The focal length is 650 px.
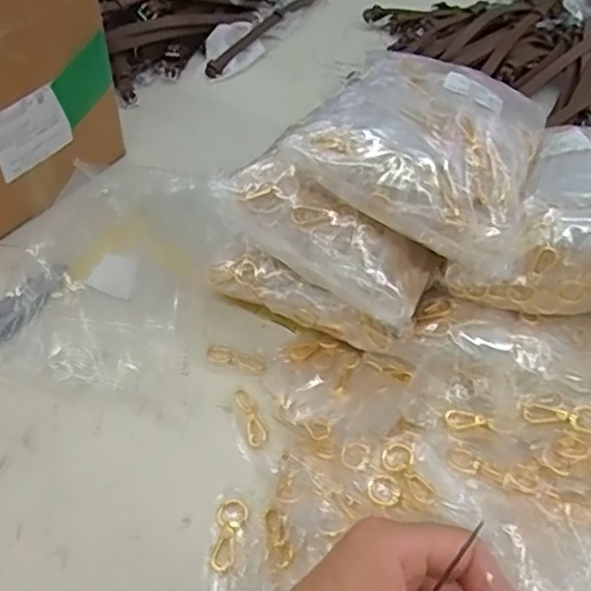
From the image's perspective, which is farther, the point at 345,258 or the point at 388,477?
the point at 345,258

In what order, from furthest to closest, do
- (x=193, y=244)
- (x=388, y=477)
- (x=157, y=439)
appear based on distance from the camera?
(x=193, y=244)
(x=157, y=439)
(x=388, y=477)

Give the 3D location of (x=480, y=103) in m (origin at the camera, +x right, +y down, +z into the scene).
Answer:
(0.148, -0.154, 0.529)

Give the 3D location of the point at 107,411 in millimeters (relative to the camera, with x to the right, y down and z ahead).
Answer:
(-151, 93, 515)

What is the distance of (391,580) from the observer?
0.969ft

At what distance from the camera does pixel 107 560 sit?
432 millimetres

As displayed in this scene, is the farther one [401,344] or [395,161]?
[401,344]

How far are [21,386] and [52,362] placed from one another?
3.1 cm

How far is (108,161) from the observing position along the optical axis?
0.742 m

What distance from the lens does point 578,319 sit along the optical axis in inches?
20.42

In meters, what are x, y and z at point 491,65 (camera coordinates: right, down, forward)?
(0.256, -0.300, 0.862)

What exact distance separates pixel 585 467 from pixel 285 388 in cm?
22.0

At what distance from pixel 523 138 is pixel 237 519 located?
0.368 metres

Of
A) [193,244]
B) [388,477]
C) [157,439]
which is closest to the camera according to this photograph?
[388,477]

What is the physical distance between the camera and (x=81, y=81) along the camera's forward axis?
0.664 m

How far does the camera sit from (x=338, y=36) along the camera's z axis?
1008 millimetres

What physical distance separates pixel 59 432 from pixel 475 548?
32.6 centimetres

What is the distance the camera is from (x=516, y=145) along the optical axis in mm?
520

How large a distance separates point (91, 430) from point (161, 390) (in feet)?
0.205

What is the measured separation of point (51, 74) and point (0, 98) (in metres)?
0.064

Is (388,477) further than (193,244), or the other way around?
(193,244)

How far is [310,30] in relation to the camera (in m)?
1.002

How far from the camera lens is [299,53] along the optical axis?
0.968 m
